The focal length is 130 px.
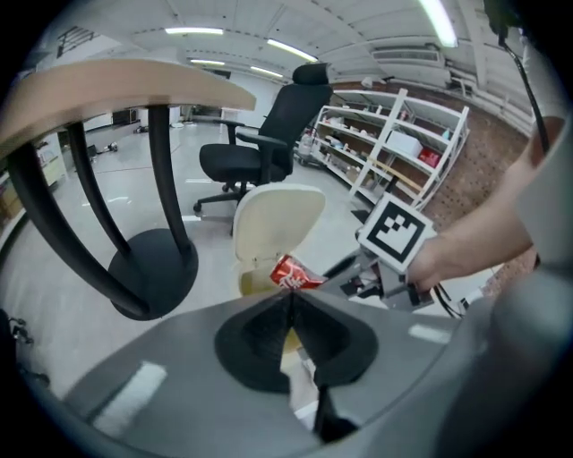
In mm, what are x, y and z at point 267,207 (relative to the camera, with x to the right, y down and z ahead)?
(-31, -26, 213)

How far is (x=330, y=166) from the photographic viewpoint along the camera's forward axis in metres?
2.630

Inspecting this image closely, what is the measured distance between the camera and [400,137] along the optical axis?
1.349 meters

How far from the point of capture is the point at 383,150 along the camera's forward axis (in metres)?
1.999

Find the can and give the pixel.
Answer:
(295, 273)

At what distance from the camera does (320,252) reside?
3.158ft

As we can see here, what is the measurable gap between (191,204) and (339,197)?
183.2 cm

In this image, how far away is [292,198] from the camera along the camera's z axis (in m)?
0.220

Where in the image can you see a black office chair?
[269, 144]

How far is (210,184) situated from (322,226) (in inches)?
46.40

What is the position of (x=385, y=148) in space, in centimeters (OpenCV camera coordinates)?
(166.3, -125.1, 179.6)

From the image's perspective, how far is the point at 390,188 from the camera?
125.6 cm

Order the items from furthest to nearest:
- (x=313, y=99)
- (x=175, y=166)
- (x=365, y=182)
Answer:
(x=365, y=182), (x=175, y=166), (x=313, y=99)

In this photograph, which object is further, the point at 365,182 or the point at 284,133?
the point at 365,182

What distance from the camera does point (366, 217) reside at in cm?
162.4

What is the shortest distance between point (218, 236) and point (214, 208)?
28.3cm

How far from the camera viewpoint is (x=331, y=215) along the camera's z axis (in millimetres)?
1424

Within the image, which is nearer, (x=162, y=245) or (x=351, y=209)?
(x=162, y=245)

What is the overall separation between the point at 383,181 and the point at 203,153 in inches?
109.72
